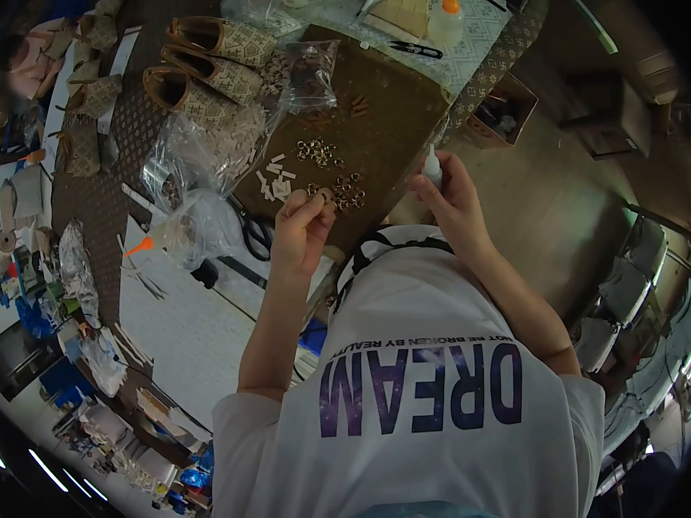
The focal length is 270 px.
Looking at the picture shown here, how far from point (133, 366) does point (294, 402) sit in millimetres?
1378

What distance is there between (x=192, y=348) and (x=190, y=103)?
2.538 ft

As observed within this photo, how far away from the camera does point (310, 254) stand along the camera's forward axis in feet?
1.131

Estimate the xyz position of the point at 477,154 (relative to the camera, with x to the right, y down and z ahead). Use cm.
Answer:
(65.3, -51.1, 111.8)

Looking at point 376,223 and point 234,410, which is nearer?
point 234,410

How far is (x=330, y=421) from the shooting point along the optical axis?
179 millimetres

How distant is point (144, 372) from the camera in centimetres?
95.8

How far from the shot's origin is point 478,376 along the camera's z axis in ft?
0.594

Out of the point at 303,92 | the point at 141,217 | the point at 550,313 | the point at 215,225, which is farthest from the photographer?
the point at 141,217

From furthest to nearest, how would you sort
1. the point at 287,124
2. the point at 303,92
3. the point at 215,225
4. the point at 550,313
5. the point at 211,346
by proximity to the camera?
the point at 211,346 > the point at 215,225 > the point at 287,124 > the point at 303,92 > the point at 550,313

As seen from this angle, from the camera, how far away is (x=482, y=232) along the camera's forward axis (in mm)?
263

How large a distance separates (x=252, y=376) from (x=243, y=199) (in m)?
0.388

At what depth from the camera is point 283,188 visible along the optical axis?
53.9 centimetres

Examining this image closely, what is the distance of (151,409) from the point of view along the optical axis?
107.4 centimetres

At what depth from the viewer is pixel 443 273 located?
0.305 metres

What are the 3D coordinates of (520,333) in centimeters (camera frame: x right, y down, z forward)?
(22.7, 9.2, 27.9)

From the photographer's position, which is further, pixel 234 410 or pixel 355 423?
pixel 234 410

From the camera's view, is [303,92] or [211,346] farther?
[211,346]

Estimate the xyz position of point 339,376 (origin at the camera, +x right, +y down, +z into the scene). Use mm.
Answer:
(-4, 95, 200)

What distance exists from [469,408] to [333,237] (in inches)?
17.51

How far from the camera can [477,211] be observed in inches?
10.34

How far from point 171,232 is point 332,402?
55.8cm

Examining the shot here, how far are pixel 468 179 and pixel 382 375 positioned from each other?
219mm
